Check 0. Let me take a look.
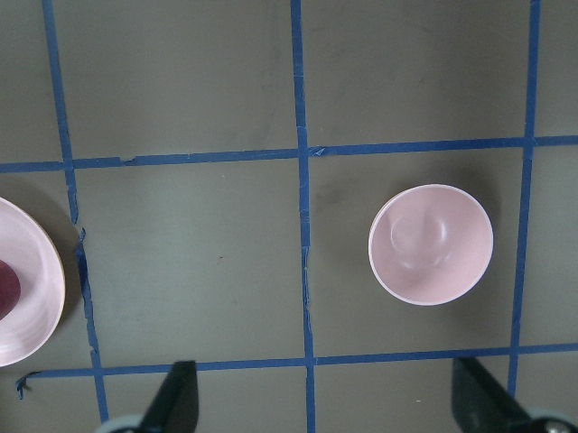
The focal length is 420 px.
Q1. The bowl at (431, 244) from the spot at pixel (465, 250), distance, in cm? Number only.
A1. 3.6

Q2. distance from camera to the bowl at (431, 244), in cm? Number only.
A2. 45.1

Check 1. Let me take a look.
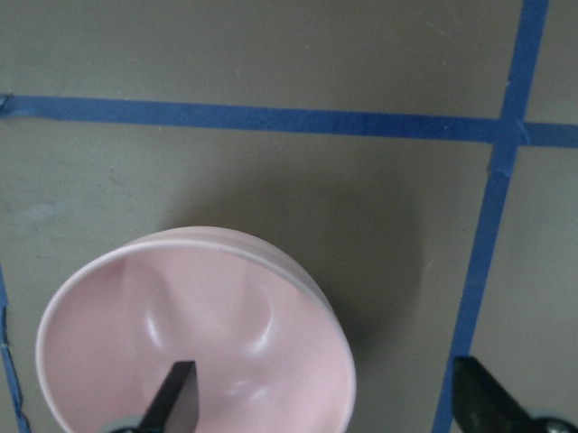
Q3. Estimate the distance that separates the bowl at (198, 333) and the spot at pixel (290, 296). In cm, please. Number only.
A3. 5.5

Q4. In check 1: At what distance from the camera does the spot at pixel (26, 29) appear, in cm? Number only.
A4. 16.6

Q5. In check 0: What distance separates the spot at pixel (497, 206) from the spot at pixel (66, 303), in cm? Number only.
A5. 48.0

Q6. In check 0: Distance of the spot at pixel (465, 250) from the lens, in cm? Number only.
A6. 42.8

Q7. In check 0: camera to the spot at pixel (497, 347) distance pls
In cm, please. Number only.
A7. 48.1

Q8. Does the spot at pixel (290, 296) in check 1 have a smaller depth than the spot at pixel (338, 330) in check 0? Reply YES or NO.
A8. YES

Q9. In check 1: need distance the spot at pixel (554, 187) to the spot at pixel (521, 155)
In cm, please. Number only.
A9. 2.1

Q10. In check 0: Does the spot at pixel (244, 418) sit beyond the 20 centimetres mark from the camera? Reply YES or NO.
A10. YES

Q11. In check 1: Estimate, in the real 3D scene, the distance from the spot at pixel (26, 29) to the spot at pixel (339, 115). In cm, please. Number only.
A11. 12.9

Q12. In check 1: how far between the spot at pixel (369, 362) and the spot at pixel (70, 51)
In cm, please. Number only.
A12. 19.7

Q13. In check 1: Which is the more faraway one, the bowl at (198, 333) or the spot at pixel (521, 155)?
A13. bowl at (198, 333)

